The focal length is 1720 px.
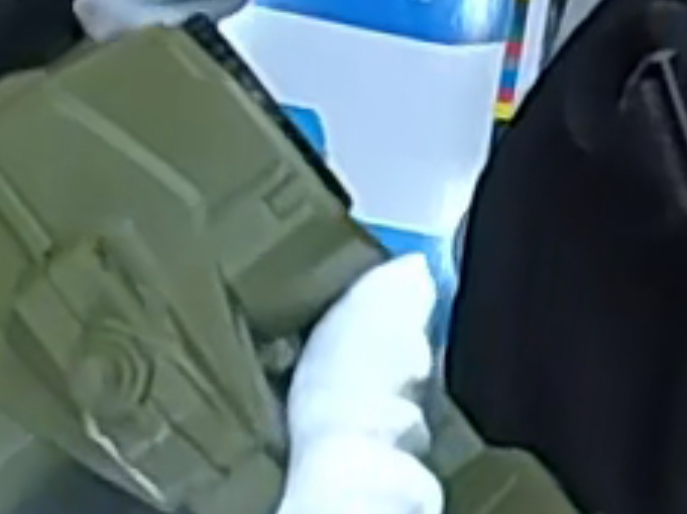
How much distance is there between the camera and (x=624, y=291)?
1.069ft

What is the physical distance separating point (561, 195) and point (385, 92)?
13.57 inches

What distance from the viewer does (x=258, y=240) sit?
0.265 meters

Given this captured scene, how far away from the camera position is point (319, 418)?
0.271 m

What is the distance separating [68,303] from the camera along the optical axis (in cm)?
25.8

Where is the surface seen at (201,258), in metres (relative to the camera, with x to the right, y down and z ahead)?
(-0.022, 0.000, 0.265)

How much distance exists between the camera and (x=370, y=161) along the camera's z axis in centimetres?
70.0

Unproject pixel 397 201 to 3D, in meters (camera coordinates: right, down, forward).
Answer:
(0.022, -0.022, 0.695)

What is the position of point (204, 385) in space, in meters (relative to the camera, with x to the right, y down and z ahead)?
(-0.021, 0.019, 0.257)

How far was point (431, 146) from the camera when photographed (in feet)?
2.255

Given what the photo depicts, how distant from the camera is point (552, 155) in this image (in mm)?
362

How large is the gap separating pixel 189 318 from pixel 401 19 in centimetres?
28.9

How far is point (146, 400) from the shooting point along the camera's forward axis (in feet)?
0.830

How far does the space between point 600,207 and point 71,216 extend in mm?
115

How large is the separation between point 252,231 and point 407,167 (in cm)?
43.1

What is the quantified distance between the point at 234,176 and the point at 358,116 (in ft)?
1.428

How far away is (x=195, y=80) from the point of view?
27.0 cm
